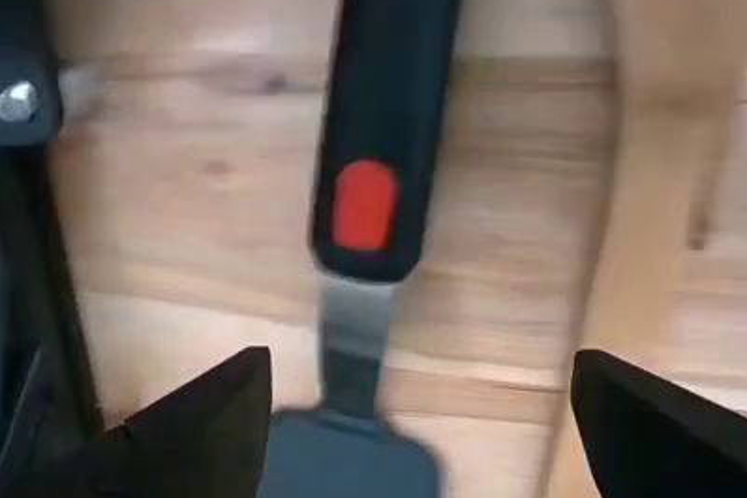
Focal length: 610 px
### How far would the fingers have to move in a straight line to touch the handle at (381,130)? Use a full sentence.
The handle at (381,130) lies roughly 5.2 cm from the fingertips.

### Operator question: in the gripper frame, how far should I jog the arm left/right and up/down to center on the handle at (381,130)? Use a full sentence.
To center the handle at (381,130) on the tool axis, the gripper moves 0.6 cm left and 4.0 cm up.

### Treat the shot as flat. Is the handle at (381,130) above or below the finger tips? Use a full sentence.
The handle at (381,130) appears above the finger tips in the shot.

